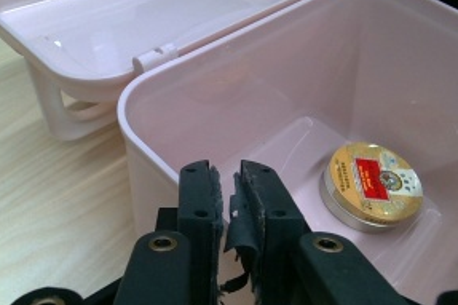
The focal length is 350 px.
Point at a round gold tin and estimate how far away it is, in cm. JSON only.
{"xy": [372, 187], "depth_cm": 24.8}
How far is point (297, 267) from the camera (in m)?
0.075
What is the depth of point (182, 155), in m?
0.217
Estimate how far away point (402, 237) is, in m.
0.255
